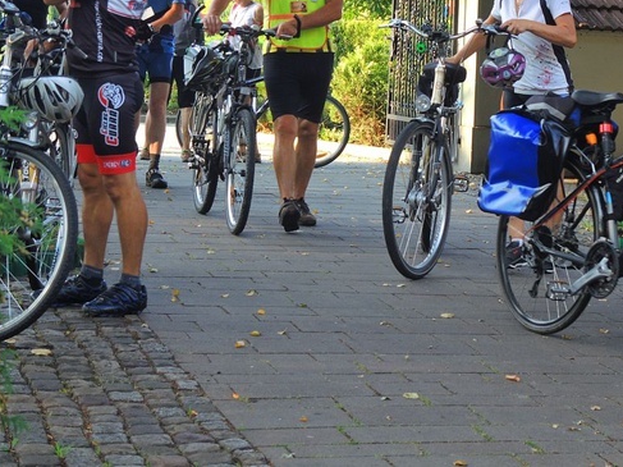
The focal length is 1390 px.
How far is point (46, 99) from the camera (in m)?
6.039
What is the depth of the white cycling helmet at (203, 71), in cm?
983.6
